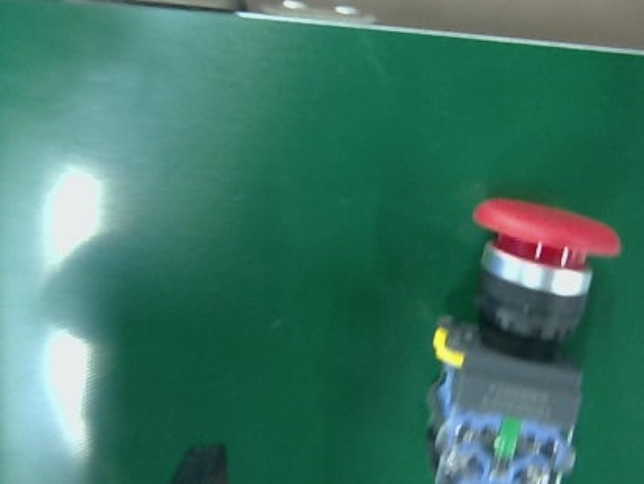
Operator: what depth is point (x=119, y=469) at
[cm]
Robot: Looking through the camera, point (x=119, y=469) is about 22.2 cm away.
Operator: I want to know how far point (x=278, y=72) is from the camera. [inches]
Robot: The z-distance from the camera to point (x=278, y=72) is 7.9 in.
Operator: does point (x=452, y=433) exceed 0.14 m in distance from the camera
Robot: Yes.
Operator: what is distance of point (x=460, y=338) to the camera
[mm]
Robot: From where the picture was taken, point (x=460, y=338) is about 207 mm away.
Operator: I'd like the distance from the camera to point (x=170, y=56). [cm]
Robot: The range from the camera to point (x=170, y=56) is 20.2 cm.
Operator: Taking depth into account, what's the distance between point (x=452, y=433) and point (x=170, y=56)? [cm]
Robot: distance from point (x=452, y=433) to point (x=170, y=56) is roughly 13.1 cm
